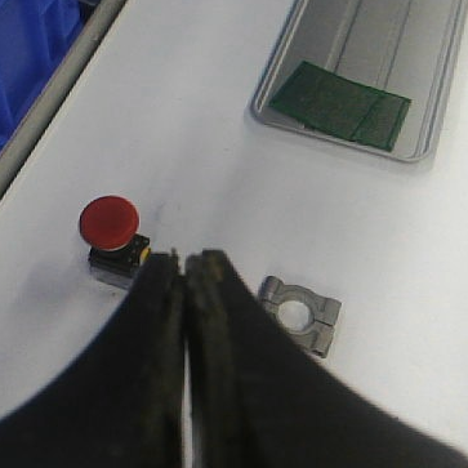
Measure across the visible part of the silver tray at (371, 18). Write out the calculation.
Physical size ≈ 15.1 cm
Edges: (284, 27), (452, 72)
Size in the image = √((452 - 284)² + (72 - 27)²) = 174 px
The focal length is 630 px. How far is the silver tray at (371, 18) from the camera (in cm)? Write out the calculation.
Distance = focal length × physical size / size in the image = 630 × 15.1 / 174 = 54.7 cm
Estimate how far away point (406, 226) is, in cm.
47.1
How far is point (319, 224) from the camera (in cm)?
47.6
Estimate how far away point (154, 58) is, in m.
0.582
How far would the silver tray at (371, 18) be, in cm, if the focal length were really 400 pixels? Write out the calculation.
Distance = focal length × physical size / size in the image = 400 × 15.1 / 174 = 34.7 cm
